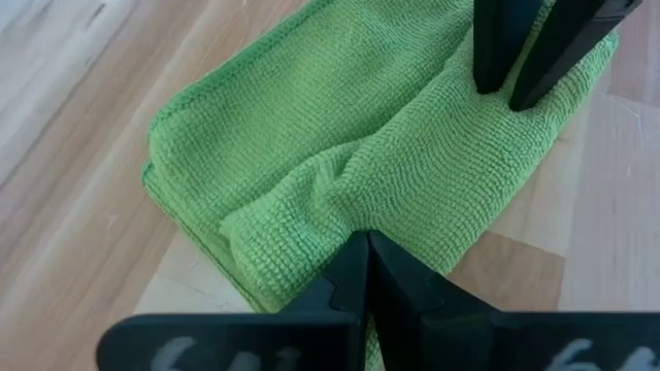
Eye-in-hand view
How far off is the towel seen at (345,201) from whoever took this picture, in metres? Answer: 0.110 metres
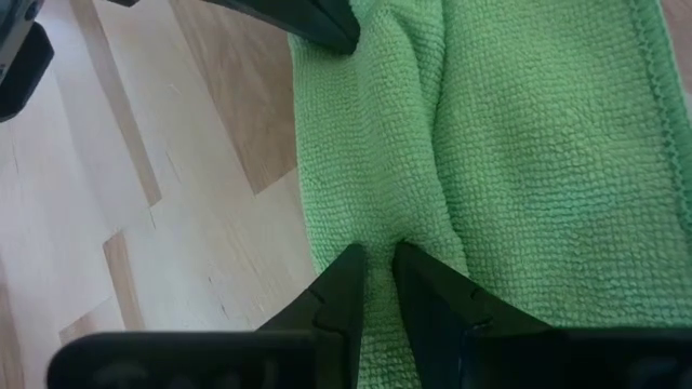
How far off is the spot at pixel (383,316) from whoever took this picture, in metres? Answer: 0.104 metres
